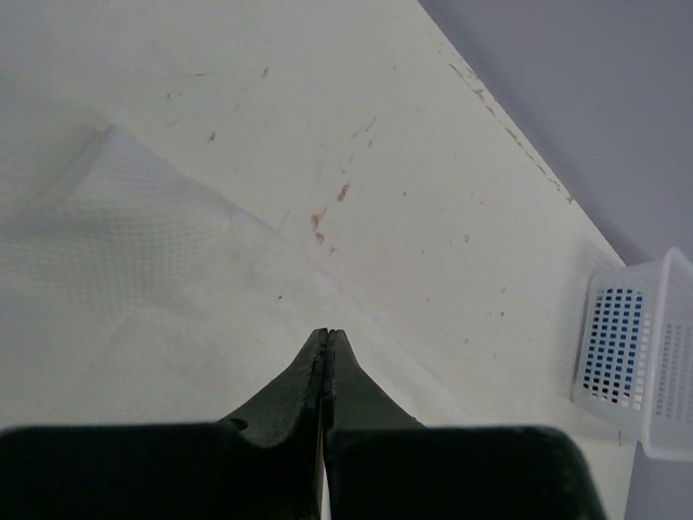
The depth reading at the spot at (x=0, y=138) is 7.9 inches.
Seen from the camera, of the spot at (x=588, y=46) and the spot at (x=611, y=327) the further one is the spot at (x=611, y=327).
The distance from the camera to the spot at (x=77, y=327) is 8.7 inches.
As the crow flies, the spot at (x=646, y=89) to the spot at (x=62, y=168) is 18.9 inches.
